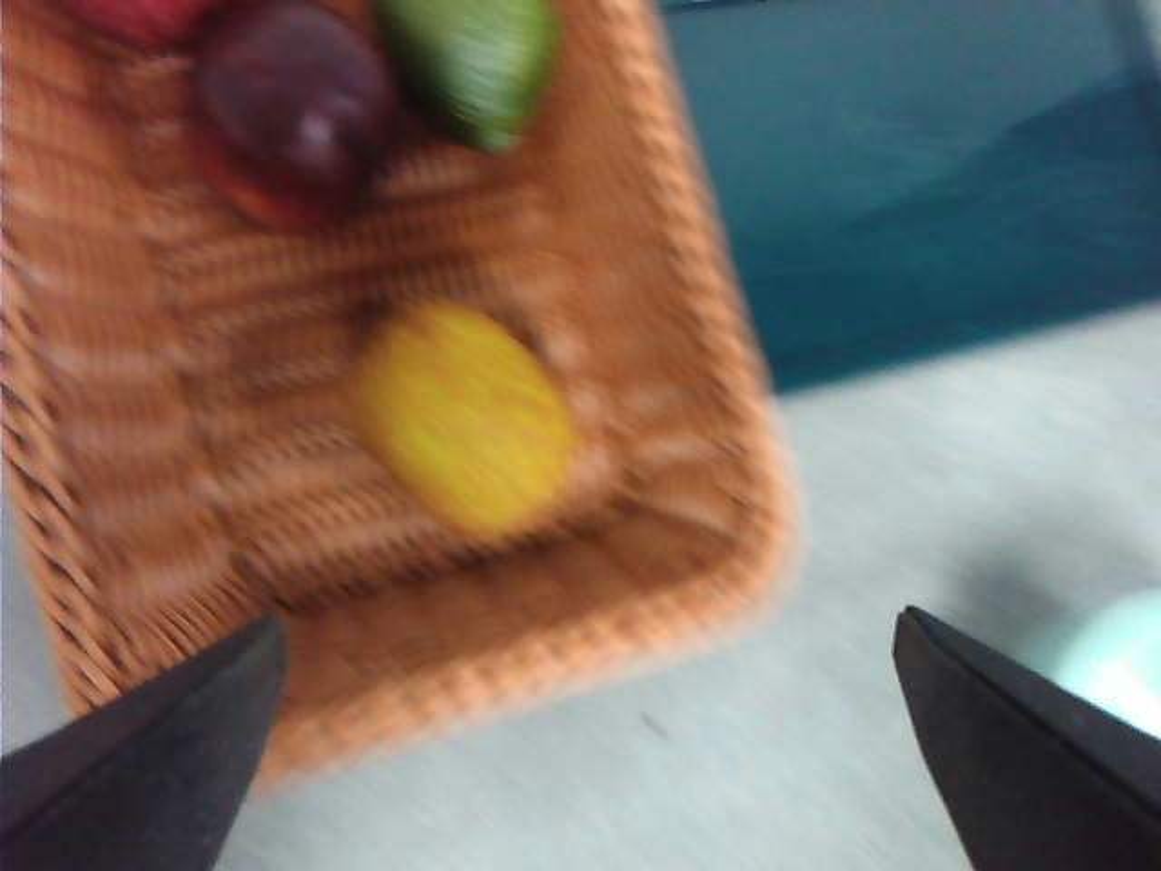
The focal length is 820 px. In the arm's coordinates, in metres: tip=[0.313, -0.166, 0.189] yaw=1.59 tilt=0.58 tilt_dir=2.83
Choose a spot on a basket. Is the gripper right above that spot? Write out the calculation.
Basket: pixel (585, 626)
Spot straight below the gripper: (515, 616)
Error right in the picture ~ 0.018 m
Error up in the picture ~ -0.002 m
Picture right, in the arm's axes = (cos(yaw), sin(yaw)) = (cos(1.59), sin(1.59)) = (-0.019, 1.000)
Picture up, in the arm's axes = (-sin(yaw), cos(yaw)) = (-1.000, -0.019)
Move = error right * picture right + error up * picture up = 0.018 * (-0.019, 1.000) + (-0.002) * (-1.000, -0.019) = (0.002, 0.018) m
Goal = tip + move = (0.313, -0.166) + (0.002, 0.018) = (0.315, -0.148) m
Distance to move = sqrt(0.002**2 + 0.018**2) = 0.018 m
Lined up (within 0.02 m)? 0.018 < 0.02, so yes
